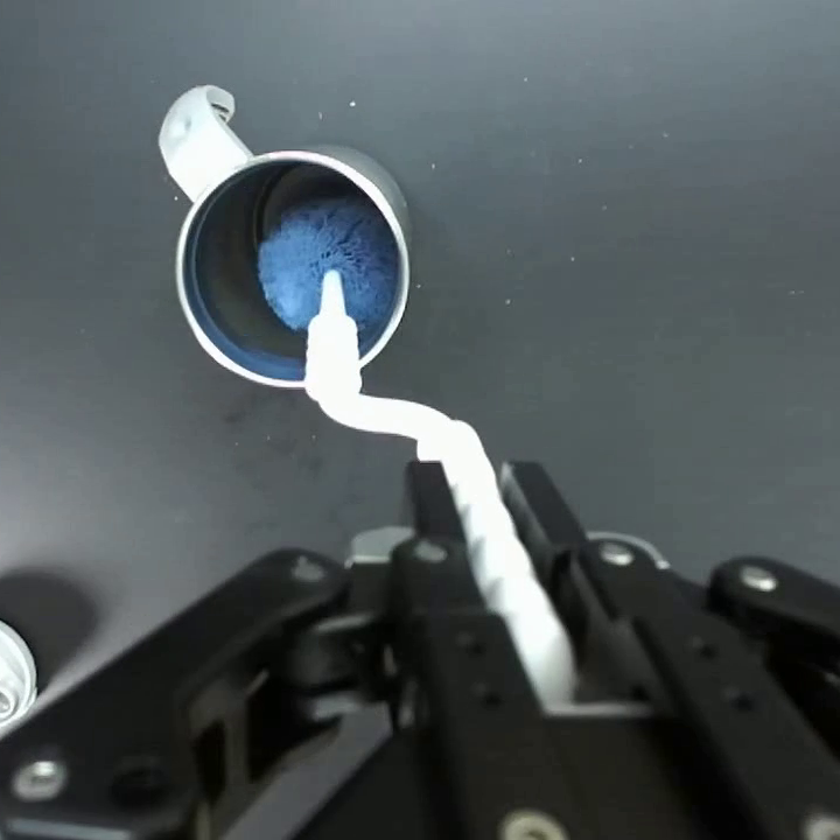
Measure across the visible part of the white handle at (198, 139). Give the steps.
Real size: about 4.9 cm
Edges: (166, 163), (231, 116)
Apparent size = sqrt((231 - 166)^2 + (163 - 116)^2) = 80 px
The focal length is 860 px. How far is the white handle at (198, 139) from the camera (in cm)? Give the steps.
Depth = focal length * real size / apparent size = 860 * 4.9 / 80 = 52.7 cm
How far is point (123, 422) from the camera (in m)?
0.582
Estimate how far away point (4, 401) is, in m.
0.584
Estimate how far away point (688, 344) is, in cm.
53.8
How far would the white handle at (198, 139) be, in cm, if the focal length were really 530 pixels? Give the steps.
Depth = focal length * real size / apparent size = 530 * 4.9 / 80 = 32.5 cm
